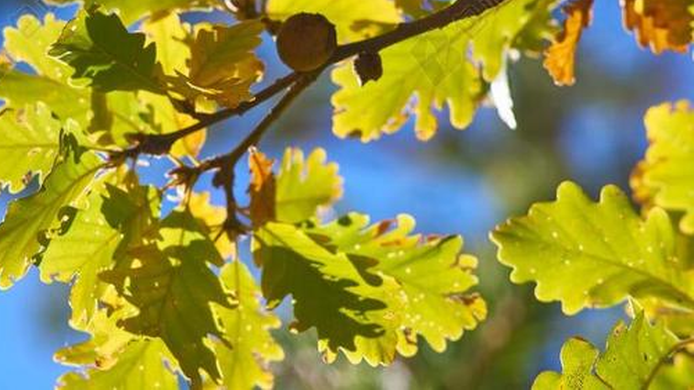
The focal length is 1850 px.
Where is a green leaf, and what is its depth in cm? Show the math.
Location: (369, 286)
Opposite edges: (258, 261), (483, 311)
Size in pixels = sqrt((483 - 258)**2 + (311 - 261)**2) = 230 px
Real size ~ 7.5 cm
Depth = focal length * real size / size in pixels = 1850 * 7.5 / 230 = 60.3 cm
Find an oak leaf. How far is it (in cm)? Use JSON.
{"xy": [569, 40], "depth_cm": 63.7}
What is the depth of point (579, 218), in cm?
60.2
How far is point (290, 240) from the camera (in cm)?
60.6
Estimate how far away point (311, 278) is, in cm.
59.2
